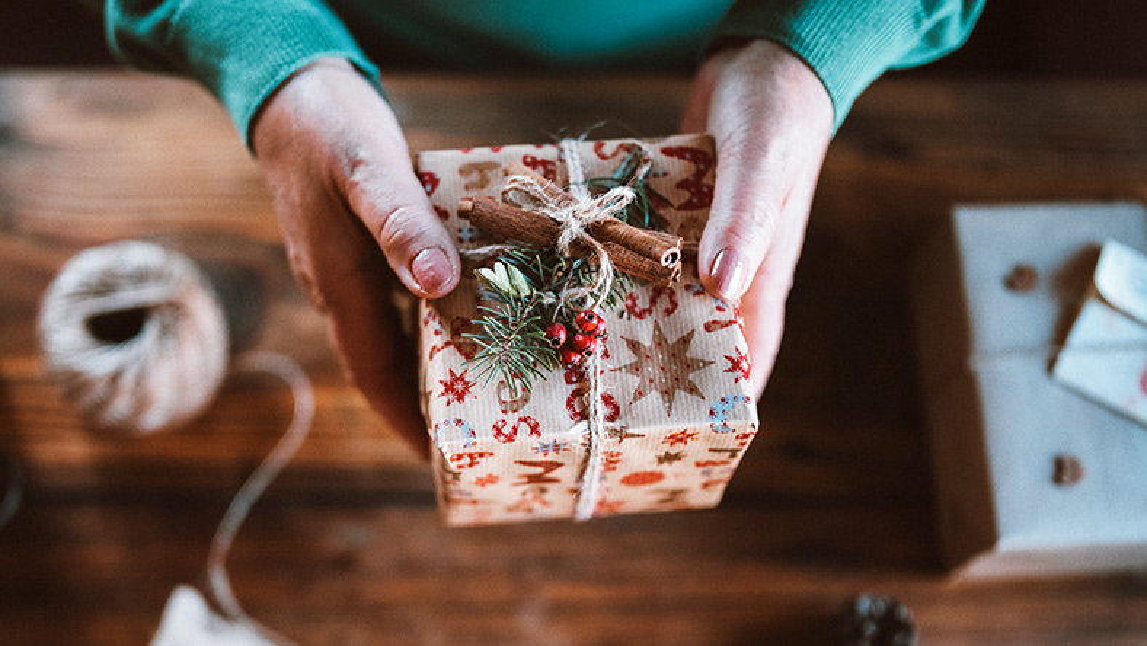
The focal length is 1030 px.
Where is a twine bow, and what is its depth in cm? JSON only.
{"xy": [574, 217], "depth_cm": 37.4}
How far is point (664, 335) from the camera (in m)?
0.387
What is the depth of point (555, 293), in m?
0.383
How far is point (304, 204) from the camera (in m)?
0.444
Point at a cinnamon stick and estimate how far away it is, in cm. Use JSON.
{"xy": [549, 234], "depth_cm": 38.2}
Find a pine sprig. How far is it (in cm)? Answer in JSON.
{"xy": [549, 290], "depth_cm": 38.2}
